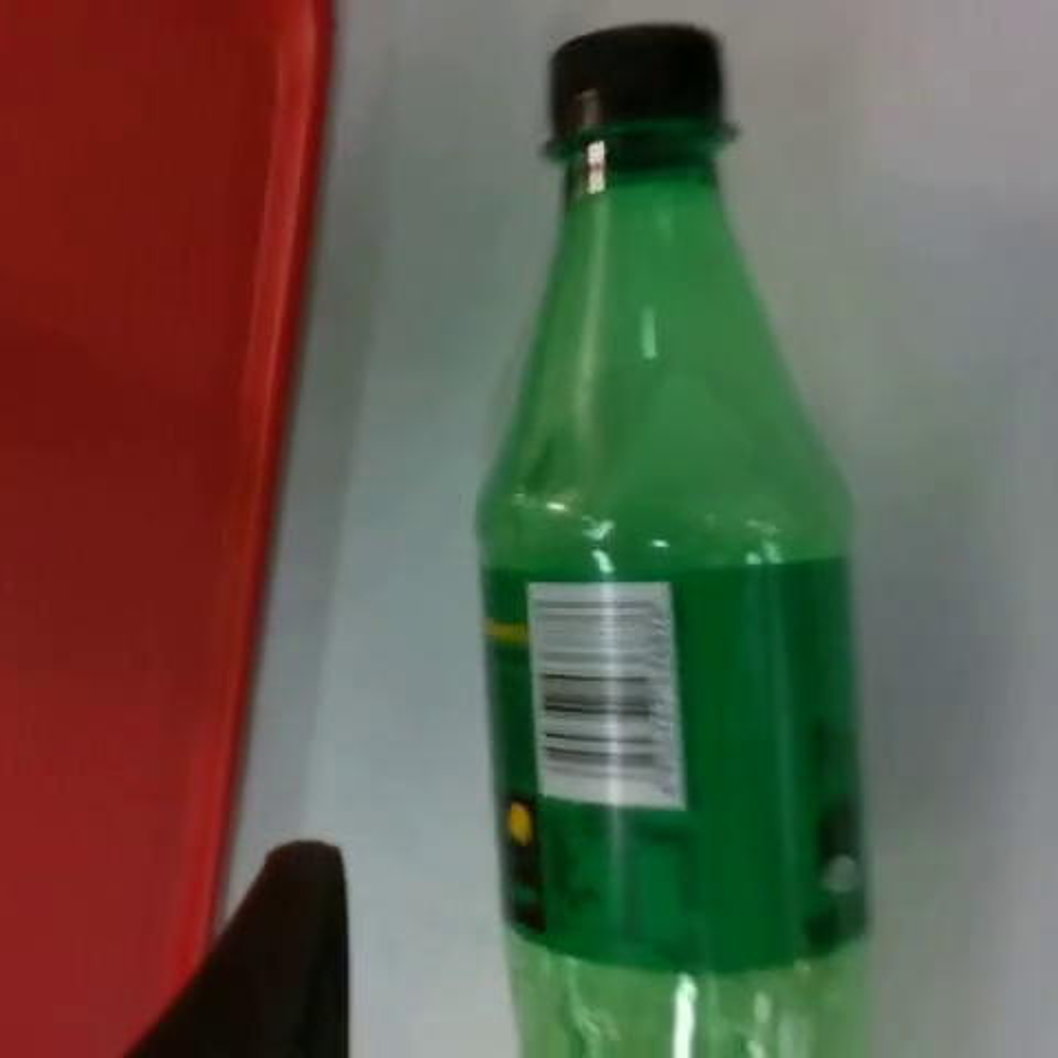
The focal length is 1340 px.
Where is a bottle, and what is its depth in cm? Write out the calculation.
Location: (666, 508)
Opposite edges: (482, 552), (850, 538)
Size in the image = √((850 - 482)² + (552 - 538)²) = 368 px
Real size ≈ 5.8 cm
Depth = focal length · real size / size in the image = 1340 · 5.8 / 368 = 21.1 cm
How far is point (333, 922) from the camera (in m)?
0.102
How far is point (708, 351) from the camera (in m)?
0.210
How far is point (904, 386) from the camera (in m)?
0.254
